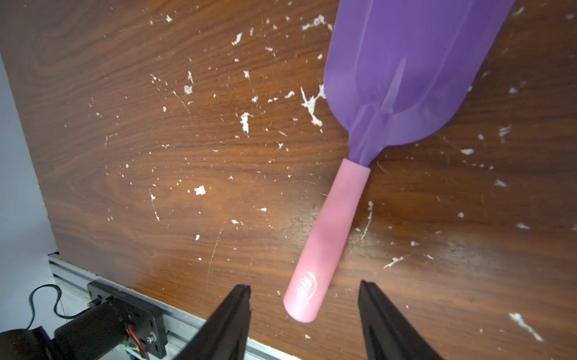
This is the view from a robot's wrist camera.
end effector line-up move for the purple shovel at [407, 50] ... Right by 0.05 m, then up by 0.10 m
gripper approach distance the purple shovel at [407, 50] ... 0.06 m
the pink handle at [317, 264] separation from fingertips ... 0.04 m
